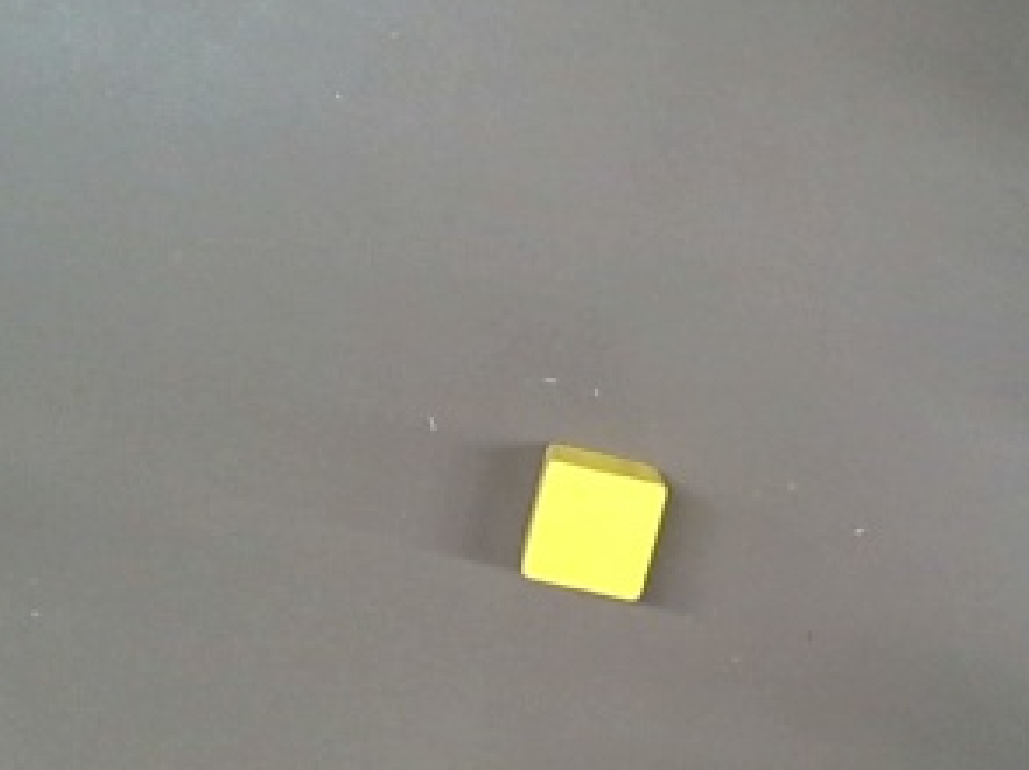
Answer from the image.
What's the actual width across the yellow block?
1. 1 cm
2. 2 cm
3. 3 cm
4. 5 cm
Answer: 4.
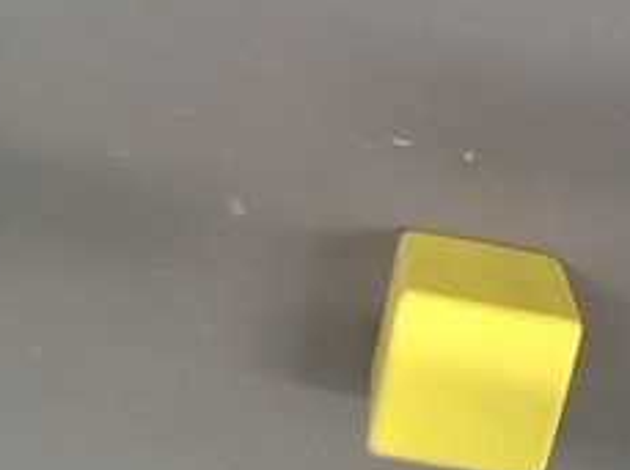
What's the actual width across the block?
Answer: 5 cm
